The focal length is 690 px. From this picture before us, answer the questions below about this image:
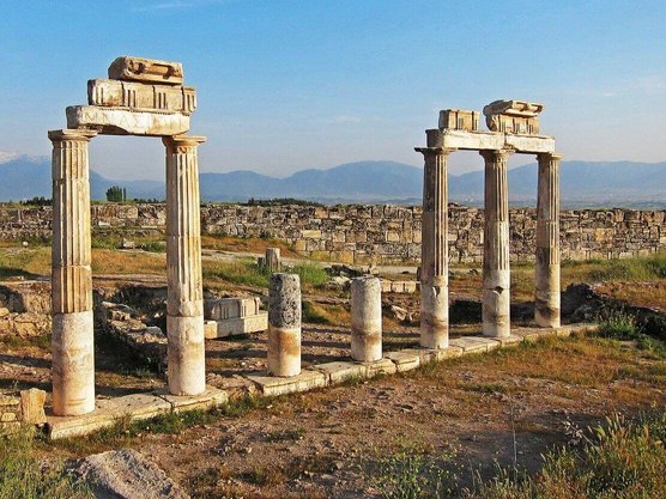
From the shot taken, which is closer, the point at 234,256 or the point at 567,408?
the point at 567,408

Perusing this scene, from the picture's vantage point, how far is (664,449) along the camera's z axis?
7.79 m

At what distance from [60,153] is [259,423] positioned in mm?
4645

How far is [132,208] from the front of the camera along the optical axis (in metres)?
27.8

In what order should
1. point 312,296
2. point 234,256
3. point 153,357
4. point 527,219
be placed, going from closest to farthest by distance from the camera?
point 153,357
point 312,296
point 234,256
point 527,219

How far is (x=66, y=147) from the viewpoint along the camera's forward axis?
920cm

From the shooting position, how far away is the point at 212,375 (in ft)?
37.6

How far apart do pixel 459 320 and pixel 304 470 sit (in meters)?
10.6

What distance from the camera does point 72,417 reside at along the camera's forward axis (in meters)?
9.23

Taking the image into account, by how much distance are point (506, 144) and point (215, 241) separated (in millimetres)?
14659

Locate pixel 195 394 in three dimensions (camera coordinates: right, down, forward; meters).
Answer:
(-2.09, 2.20, 10.35)

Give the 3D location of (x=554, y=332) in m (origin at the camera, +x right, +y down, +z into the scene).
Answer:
(4.91, 1.84, 15.36)

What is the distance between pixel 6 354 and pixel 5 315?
1.85m

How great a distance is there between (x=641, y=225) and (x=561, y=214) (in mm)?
3656

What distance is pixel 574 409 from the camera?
10.5m

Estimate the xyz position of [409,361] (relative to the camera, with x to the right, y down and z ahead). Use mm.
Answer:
(1411, 2093, 12750)

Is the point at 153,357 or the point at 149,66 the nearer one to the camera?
the point at 149,66

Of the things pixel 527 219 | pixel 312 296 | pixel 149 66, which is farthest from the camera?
pixel 527 219

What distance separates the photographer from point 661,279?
66.0ft

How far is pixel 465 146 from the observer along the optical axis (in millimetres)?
13639

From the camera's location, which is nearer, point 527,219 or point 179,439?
point 179,439

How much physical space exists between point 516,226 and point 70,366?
21.9m

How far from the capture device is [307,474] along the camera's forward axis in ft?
25.9
